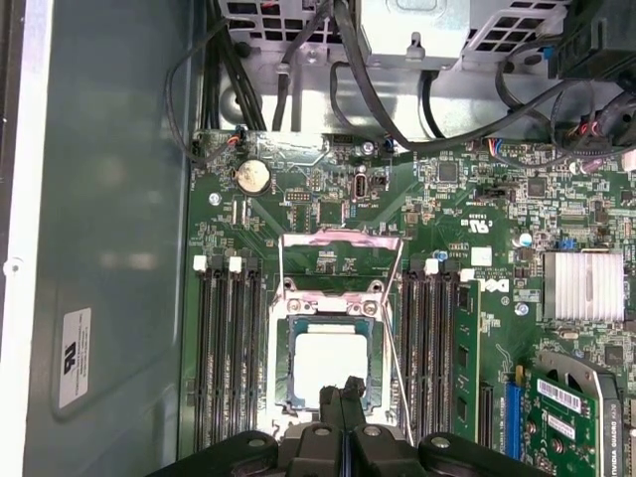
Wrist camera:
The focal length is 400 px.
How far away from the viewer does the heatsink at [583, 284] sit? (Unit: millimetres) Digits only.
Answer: 243
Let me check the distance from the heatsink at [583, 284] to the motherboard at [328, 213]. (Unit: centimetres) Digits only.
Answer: 16.6
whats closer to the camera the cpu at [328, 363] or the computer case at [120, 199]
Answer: computer case
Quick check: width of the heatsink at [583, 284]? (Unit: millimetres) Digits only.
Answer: 48
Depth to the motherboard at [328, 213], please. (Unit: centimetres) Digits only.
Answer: 24.9
